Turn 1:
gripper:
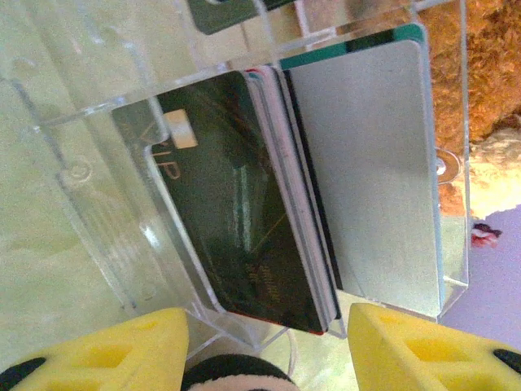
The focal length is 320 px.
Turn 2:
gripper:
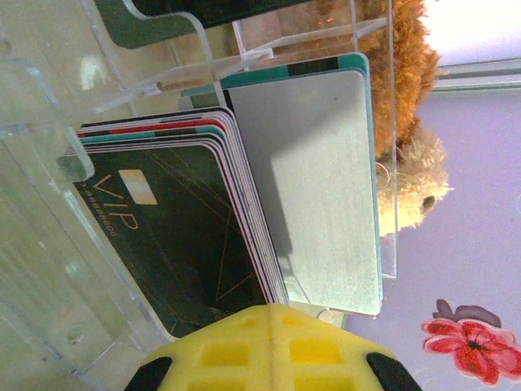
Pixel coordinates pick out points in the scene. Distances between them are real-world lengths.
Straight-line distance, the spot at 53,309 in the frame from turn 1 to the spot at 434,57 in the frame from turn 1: 8 inches.
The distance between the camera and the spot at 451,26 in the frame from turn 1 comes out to 5 inches.
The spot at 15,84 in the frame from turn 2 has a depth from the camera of 4 inches.
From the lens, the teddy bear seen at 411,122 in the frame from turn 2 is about 7 inches away.
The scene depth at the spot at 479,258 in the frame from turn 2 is 16 inches.
